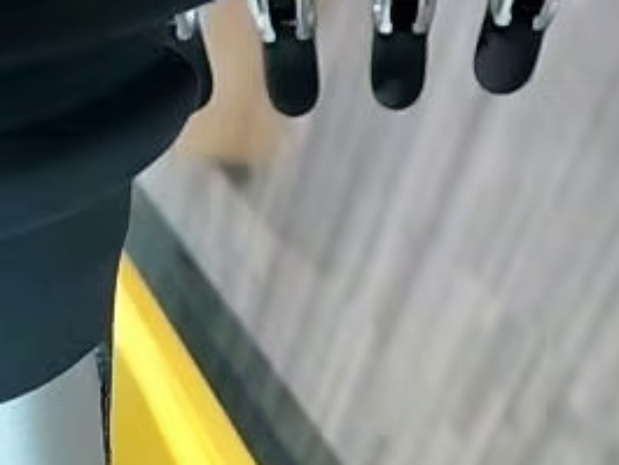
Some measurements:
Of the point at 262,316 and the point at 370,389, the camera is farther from the point at 262,316.
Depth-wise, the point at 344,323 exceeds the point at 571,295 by 242mm.
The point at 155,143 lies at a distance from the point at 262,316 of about 918mm.
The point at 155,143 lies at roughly 66mm from the camera.
